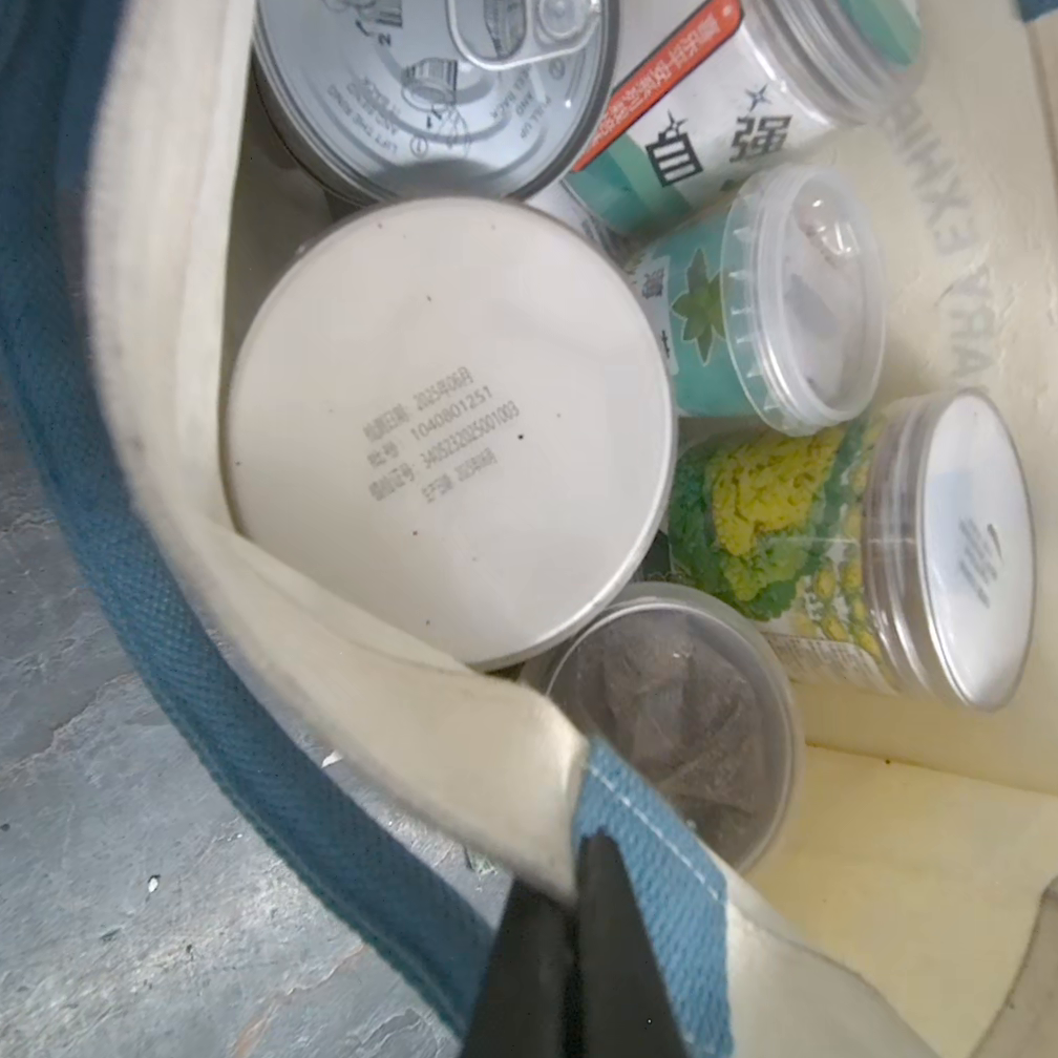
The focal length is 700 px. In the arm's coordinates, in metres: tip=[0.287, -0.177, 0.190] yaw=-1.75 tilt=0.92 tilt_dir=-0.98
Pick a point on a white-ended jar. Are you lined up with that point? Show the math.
White-ended jar: at (447, 428)
Where the gripper would land if it went straight down: (175, 685)
Gap right in the image ≈ 0.002 m
Gap up in the image ≈ 0.060 m
Image right, in the arm's axes = (cos(yaw), sin(yaw)) = (cos(-1.75), sin(-1.75)) = (-0.178, -0.984)
Image up, in the arm's axes = (-sin(yaw), cos(yaw)) = (0.984, -0.178)
Move = gap right × image right + gap up × image up = 0.002 × (-0.178, -0.984) + 0.060 × (0.984, -0.178) = (0.059, -0.013) m
New position = tip + move = (0.287, -0.177) + (0.059, -0.013) = (0.346, -0.190) m
Distance to move = √(0.059² + (-0.013)²) = 0.060 m
Lined up (within 0.02 m)? 0.060 ≥ 0.02, so no
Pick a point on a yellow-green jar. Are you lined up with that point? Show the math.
Yellow-green jar: at (848, 549)
Where the gripper would land if it went straight down: (175, 685)
Gap right in the image ≈ 0.119 m
Gap up in the image ≈ 0.040 m
Image right, in the arm's axes = (cos(yaw), sin(yaw)) = (cos(-1.75), sin(-1.75)) = (-0.178, -0.984)
Image up, in the arm's axes = (-sin(yaw), cos(yaw)) = (0.984, -0.178)
Move = gap right × image right + gap up × image up = 0.119 × (-0.178, -0.984) + 0.040 × (0.984, -0.178) = (0.018, -0.124) m
New position = tip + move = (0.287, -0.177) + (0.018, -0.124) = (0.305, -0.301) m
Distance to move = √(0.018² + (-0.124)²) = 0.125 m
Lined up (within 0.02 m)? 0.125 ≥ 0.02, so no
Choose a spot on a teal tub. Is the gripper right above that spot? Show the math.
Teal tub: at (774, 298)
Where the gripper would land if it went straight down: (175, 685)
Gap right in the image ≈ 0.090 m
Gap up in the image ≈ 0.100 m
Image right, in the arm's axes = (cos(yaw), sin(yaw)) = (cos(-1.75), sin(-1.75)) = (-0.178, -0.984)
Image up, in the arm's axes = (-sin(yaw), cos(yaw)) = (0.984, -0.178)
Move = gap right × image right + gap up × image up = 0.090 × (-0.178, -0.984) + 0.100 × (0.984, -0.178) = (0.082, -0.106) m
New position = tip + move = (0.287, -0.177) + (0.082, -0.106) = (0.369, -0.283) m
Distance to move = √(0.082² + (-0.106)²) = 0.134 m
Lined up (within 0.02 m)? 0.134 ≥ 0.02, so no
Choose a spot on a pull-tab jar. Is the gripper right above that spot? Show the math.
Pull-tab jar: at (435, 14)
Where the gripper would land if it went straight down: (175, 685)
Gap right in the image ≈ 0.000 m
Gap up in the image ≈ 0.137 m
Image right, in the arm's axes = (cos(yaw), sin(yaw)) = (cos(-1.75), sin(-1.75)) = (-0.178, -0.984)
Image up, in the arm's axes = (-sin(yaw), cos(yaw)) = (0.984, -0.178)
Move = gap right × image right + gap up × image up = 0.000 × (-0.178, -0.984) + 0.137 × (0.984, -0.178) = (0.135, -0.024) m
New position = tip + move = (0.287, -0.177) + (0.135, -0.024) = (0.422, -0.201) m
Distance to move = √(0.135² + (-0.024)²) = 0.137 m
Lined up (within 0.02 m)? 0.137 ≥ 0.02, so no
